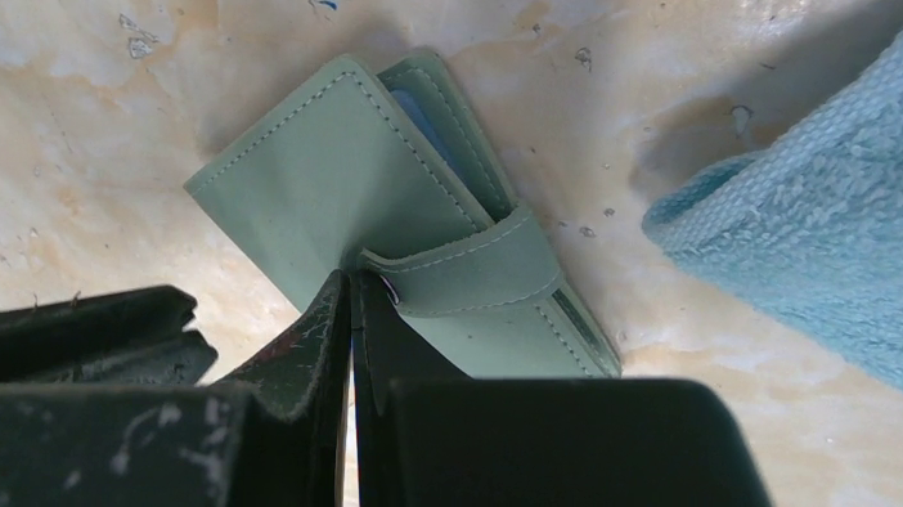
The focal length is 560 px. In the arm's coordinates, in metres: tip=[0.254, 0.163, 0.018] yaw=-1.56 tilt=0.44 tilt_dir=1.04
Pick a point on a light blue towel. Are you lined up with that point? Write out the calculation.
Light blue towel: at (787, 224)
Going straight down, the gripper lands at: (374, 245)
Offset right in the picture ≈ 0.079 m
Offset up in the picture ≈ 0.053 m
Picture right, in the arm's axes = (cos(yaw), sin(yaw)) = (cos(-1.56), sin(-1.56)) = (0.011, -1.000)
Picture up, in the arm's axes = (-sin(yaw), cos(yaw)) = (1.000, 0.011)
Move = offset right · picture right + offset up · picture up = 0.079 · (0.011, -1.000) + 0.053 · (1.000, 0.011) = (0.054, -0.078) m
Goal = tip + move = (0.254, 0.163) + (0.054, -0.078) = (0.308, 0.085) m
Length of the move = √(0.054² + (-0.078)²) = 0.095 m
Lined up (within 0.02 m)? 0.095 ≥ 0.02, so no
